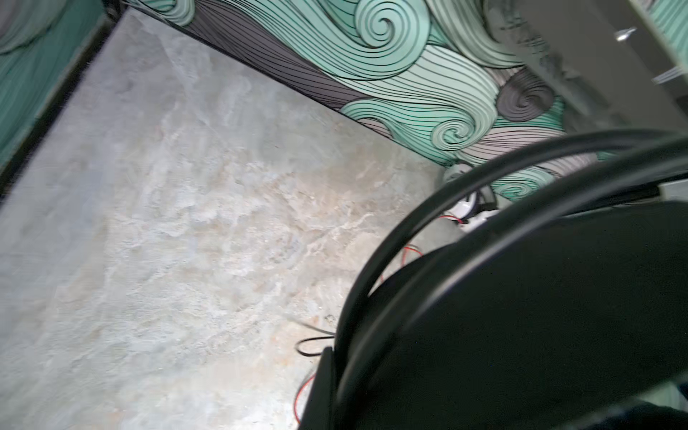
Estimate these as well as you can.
How much distance separates the camera from the surface at <375, 271>?
Answer:
3.1 inches.
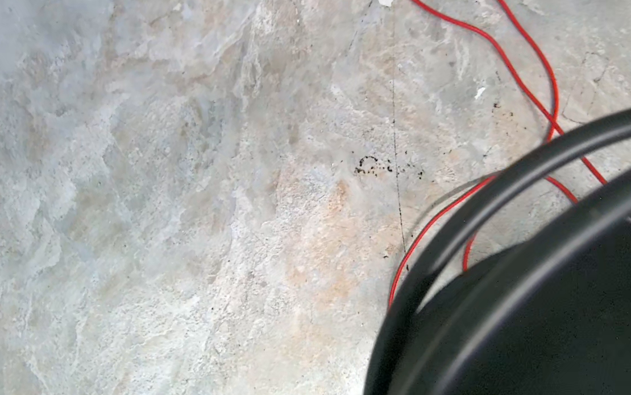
How much distance separates the camera from the surface at <576, 133>?
Answer:
2.7 inches.
